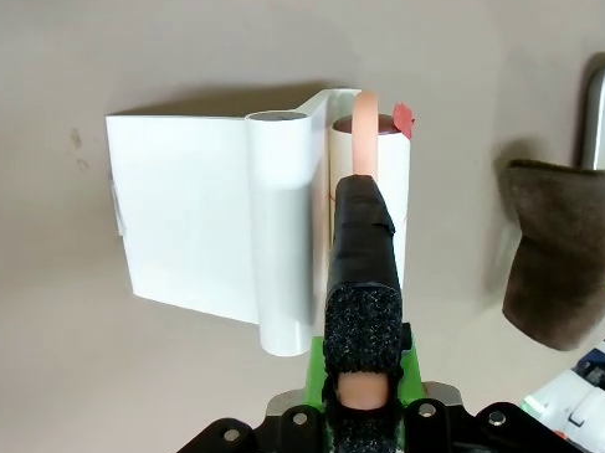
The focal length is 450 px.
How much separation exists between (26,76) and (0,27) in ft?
0.096

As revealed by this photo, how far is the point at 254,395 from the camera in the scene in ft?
1.049

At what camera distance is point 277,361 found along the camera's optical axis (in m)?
0.318

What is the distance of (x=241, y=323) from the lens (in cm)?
29.2

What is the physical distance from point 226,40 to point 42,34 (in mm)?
97

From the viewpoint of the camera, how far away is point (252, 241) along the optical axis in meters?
0.189

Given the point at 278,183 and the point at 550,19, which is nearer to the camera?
the point at 278,183

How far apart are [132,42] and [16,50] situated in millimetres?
60

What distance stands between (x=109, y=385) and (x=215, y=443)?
209mm

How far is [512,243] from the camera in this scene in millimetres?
403

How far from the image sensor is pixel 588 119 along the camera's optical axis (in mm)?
386

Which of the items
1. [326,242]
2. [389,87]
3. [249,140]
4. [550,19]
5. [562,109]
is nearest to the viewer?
[249,140]

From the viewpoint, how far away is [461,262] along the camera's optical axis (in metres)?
0.373

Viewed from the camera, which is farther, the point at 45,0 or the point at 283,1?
the point at 283,1

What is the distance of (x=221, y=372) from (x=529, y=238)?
0.283m

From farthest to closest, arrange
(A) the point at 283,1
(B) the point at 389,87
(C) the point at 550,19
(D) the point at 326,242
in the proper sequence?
(C) the point at 550,19 → (B) the point at 389,87 → (A) the point at 283,1 → (D) the point at 326,242

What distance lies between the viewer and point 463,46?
29.5cm

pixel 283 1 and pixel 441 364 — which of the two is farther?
pixel 441 364

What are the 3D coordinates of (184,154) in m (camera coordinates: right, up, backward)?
(-0.054, 0.032, -0.199)

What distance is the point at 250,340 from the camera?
0.300 metres

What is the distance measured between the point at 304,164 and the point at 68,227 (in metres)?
0.138

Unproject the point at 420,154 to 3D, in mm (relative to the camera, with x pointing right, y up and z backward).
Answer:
(84, 51, -311)

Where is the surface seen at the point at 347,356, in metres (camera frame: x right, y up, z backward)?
(0.011, -0.032, -0.106)
